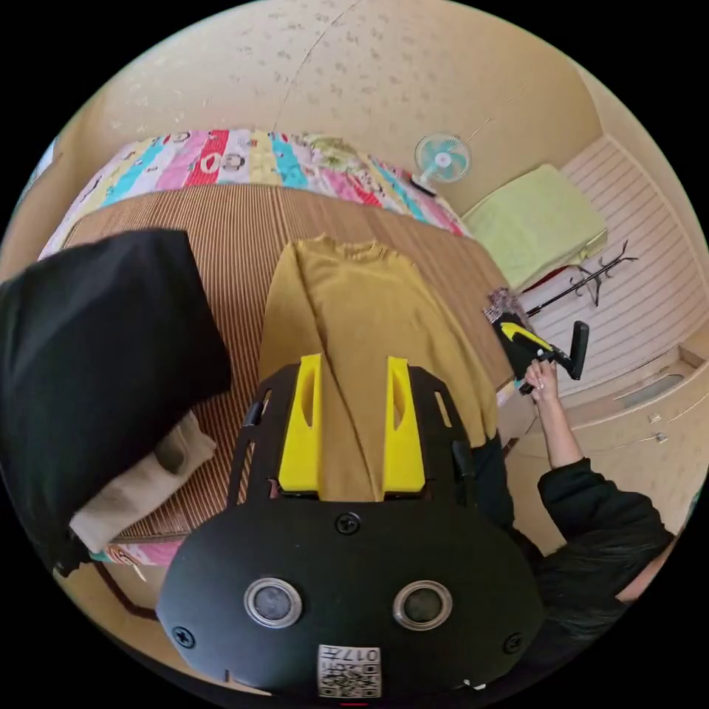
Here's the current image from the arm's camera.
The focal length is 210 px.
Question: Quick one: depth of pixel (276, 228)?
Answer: Roughly 45.1 cm.

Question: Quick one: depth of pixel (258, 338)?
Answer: Roughly 33.9 cm.

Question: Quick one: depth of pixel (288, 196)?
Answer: Roughly 52.4 cm.

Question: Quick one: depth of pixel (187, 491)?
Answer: Roughly 20.6 cm.

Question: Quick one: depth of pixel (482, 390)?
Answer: Roughly 55.5 cm.

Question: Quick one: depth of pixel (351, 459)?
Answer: Roughly 32.7 cm.

